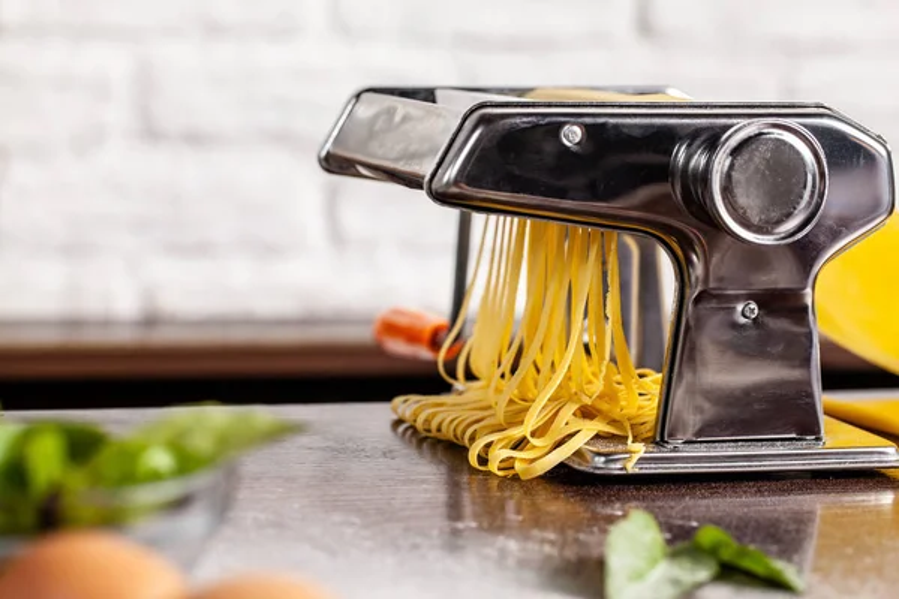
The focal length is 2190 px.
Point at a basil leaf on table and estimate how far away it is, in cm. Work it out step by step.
Position in the image: (746, 557)
Edge pixels: (695, 533), (803, 586)
Apparent size = √((803 − 695)² + (586 − 533)²) = 120 px
Real size ≈ 3.9 cm
Depth = focal length × real size / apparent size = 2190 × 3.9 / 120 = 71.2 cm
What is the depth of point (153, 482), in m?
0.607
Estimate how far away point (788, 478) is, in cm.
84.2
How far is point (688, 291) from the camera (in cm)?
82.9
